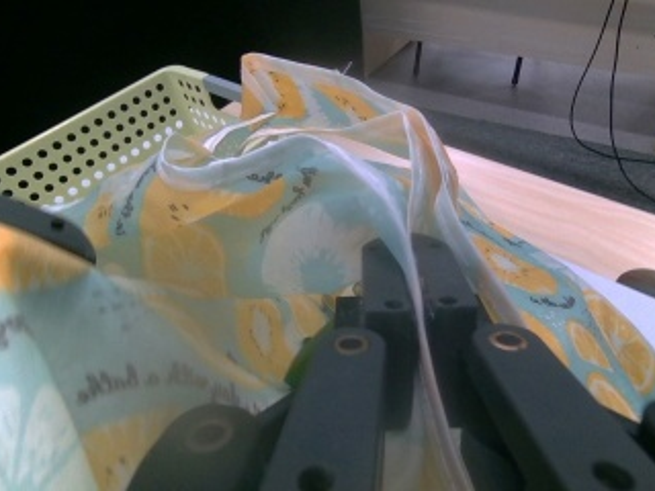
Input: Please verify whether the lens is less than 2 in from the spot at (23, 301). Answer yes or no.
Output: no
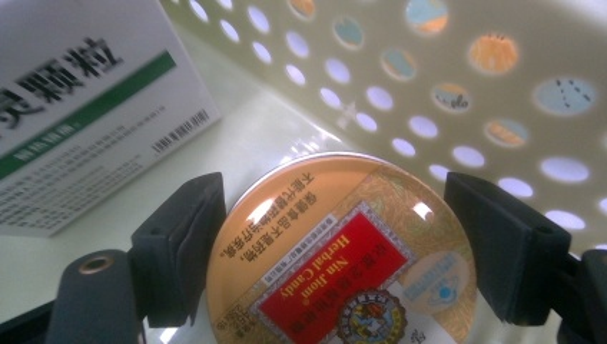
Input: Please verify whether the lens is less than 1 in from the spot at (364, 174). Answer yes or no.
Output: no
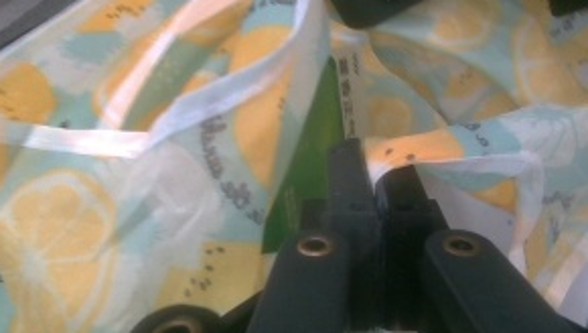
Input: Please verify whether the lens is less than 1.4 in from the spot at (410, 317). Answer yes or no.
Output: no
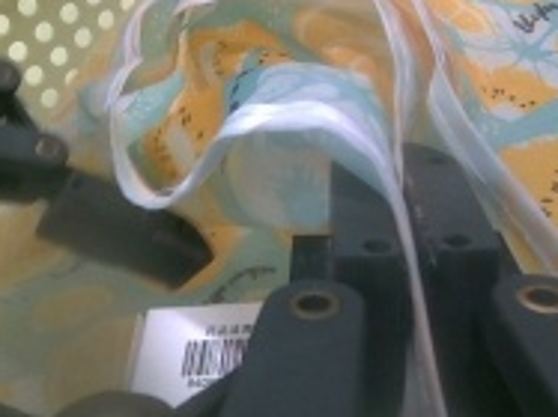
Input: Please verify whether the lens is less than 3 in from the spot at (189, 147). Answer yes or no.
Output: no
